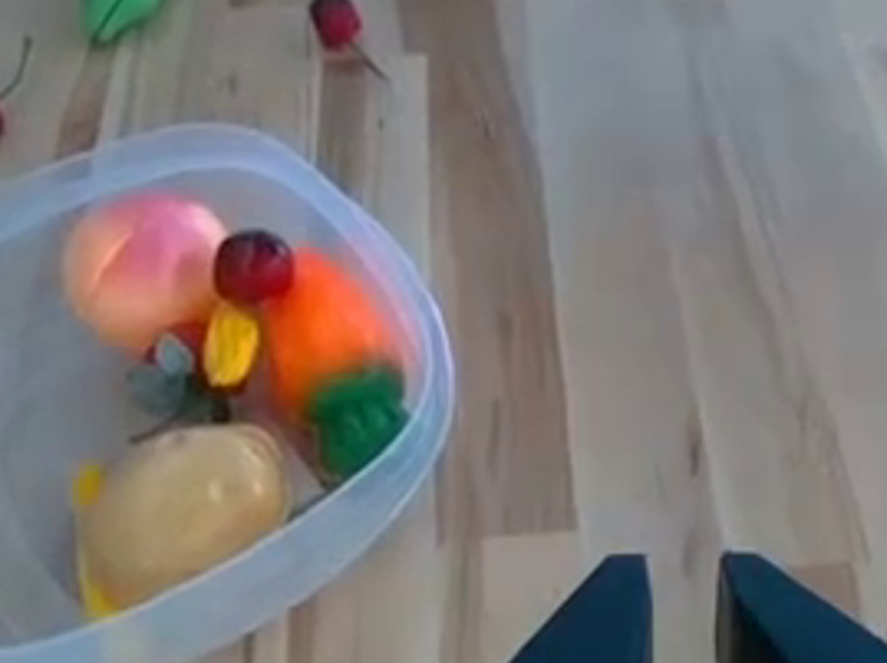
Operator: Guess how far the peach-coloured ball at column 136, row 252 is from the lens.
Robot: approximately 33.2 cm
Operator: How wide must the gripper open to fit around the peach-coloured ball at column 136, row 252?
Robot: approximately 5.2 cm
